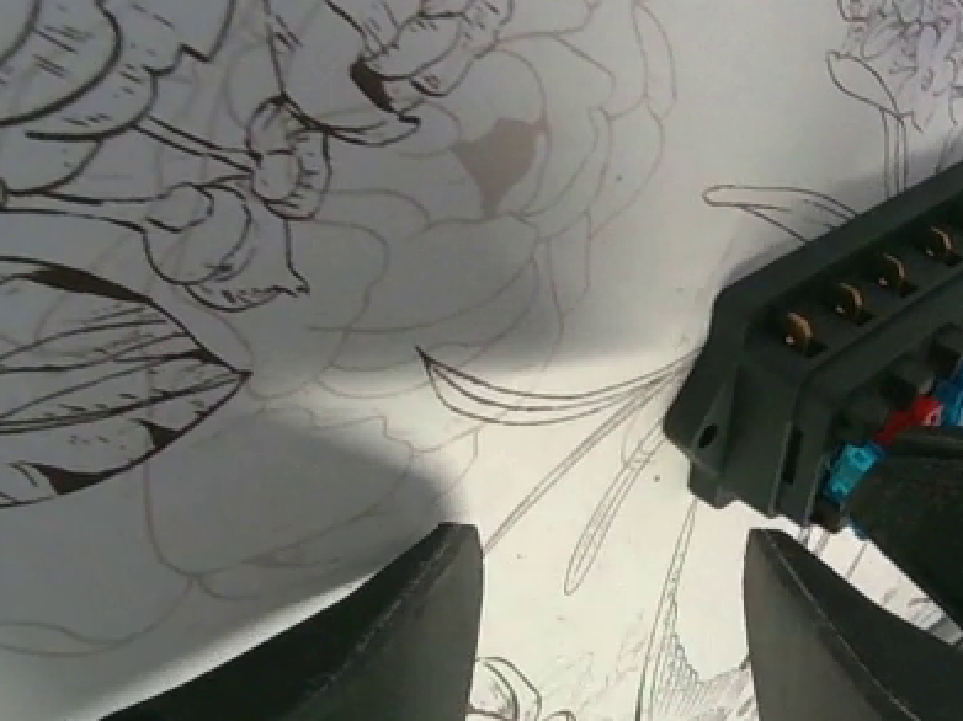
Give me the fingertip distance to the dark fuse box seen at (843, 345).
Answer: 6.3 centimetres.
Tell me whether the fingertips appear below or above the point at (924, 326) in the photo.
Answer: Below.
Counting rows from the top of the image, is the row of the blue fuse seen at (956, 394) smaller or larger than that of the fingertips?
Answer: Smaller.
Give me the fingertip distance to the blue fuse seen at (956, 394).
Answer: 9.0 centimetres.
